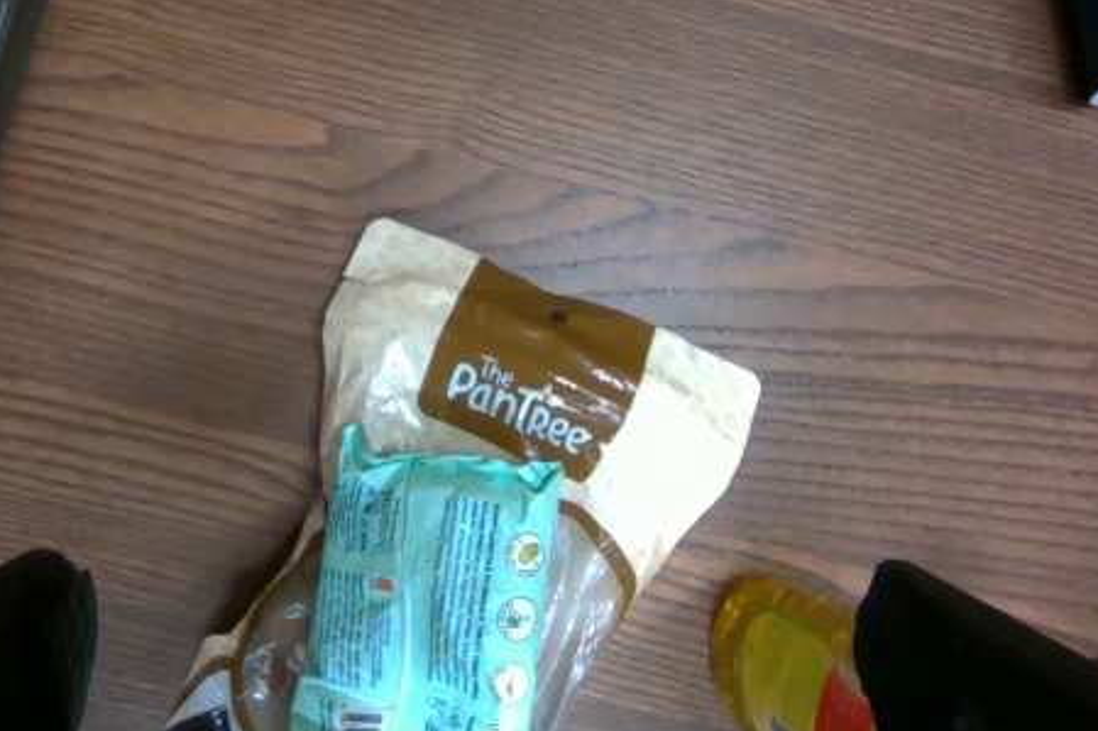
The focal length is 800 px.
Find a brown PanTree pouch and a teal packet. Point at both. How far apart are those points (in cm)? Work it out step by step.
Brown PanTree pouch: pixel (478, 365), depth ≈ 27.1 cm
Teal packet: pixel (429, 617), depth ≈ 24.1 cm
Offset across the image ≈ 7.6 cm
Depth offset = 27.1 − 24.1 = 3.0 cm
Straight-line distance = √(offset across the image² + depth offset²) = √(7.6² + 3.0²) = 8.2 cm
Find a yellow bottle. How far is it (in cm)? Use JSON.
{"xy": [783, 666], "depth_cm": 25.7}
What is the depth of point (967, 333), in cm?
31.9
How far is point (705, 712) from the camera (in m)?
0.30
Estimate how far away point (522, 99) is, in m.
0.32
